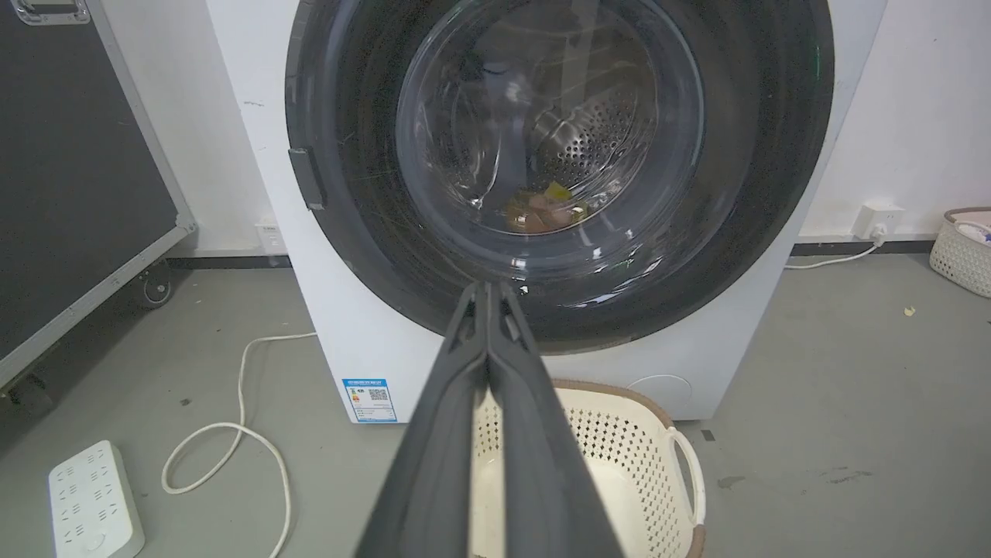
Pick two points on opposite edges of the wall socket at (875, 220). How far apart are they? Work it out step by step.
Real span ≈ 10.9 cm
Edge pixels: (858, 214), (895, 229)
Apparent span = √((895 - 858)² + (229 - 214)²) = 40 px
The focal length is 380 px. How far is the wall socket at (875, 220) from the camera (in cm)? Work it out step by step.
Distance from the camera = focal length × real span / apparent span = 380 × 10.9 / 40 = 103.5 cm
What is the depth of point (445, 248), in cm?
44.9
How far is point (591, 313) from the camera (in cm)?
44.1
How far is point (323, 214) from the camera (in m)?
0.395
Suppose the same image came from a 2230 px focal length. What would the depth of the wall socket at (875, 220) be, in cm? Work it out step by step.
Distance from the camera = focal length × real span / apparent span = 2230 × 10.9 / 40 = 607.7 cm
